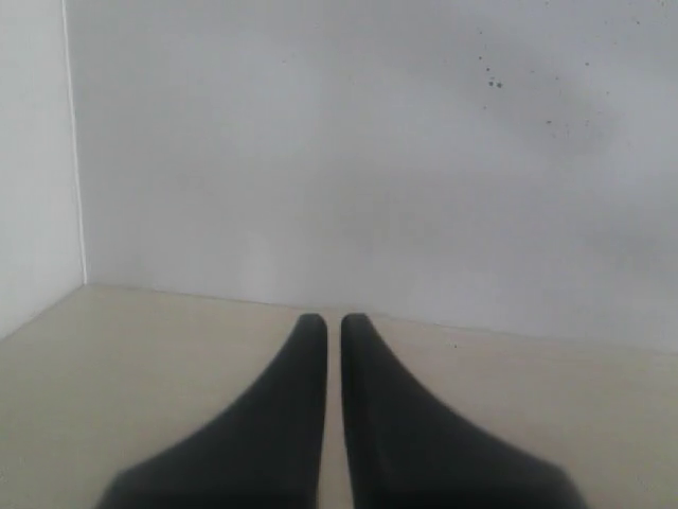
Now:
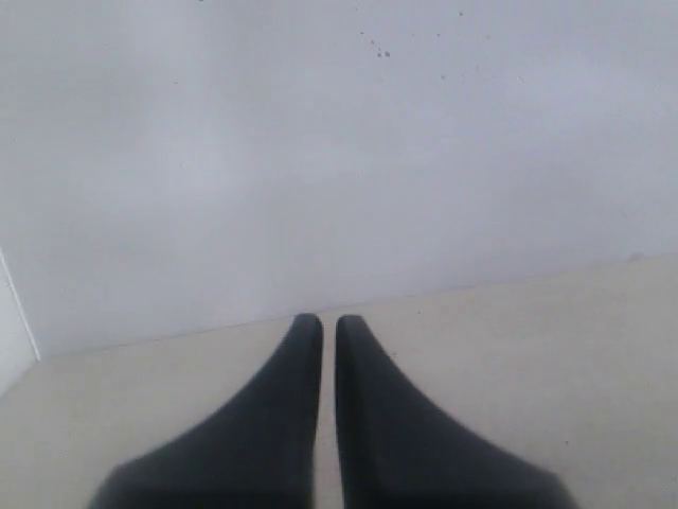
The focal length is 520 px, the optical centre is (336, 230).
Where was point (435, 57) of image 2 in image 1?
[547, 100]
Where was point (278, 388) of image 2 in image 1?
on the gripper
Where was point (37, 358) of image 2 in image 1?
[84, 282]
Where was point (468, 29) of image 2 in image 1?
[589, 80]
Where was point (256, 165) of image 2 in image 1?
[338, 159]
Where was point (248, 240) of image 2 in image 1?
[308, 226]
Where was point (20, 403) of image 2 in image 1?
[59, 320]
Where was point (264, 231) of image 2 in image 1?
[326, 222]
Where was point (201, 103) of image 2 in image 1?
[303, 85]
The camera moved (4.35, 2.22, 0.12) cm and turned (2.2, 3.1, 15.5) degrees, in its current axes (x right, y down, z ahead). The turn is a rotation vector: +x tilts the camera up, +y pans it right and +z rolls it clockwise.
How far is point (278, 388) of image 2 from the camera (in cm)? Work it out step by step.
Match in image 1: it moves with the camera, so can't triangulate
Estimated depth ≈ 8.1 cm
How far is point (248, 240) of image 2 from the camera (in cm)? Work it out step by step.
Match in image 1: (308, 226)
Lens distortion: small
Without the rotation = (308, 226) rotated by (-2.2, -3.1, -15.5) degrees = (283, 257)
Disparity in x = 283 - 248 = 35 px
Pixels from centre = 283 - 336 = -53 px
Depth = (focal length · move right - pixels from centre · move ahead) / disparity = (520 · 4.35 - (-53) · 0.12) / 35 = (2262 - (-6.36)) / 35 = 2268.36 / 35 = 64.8 cm
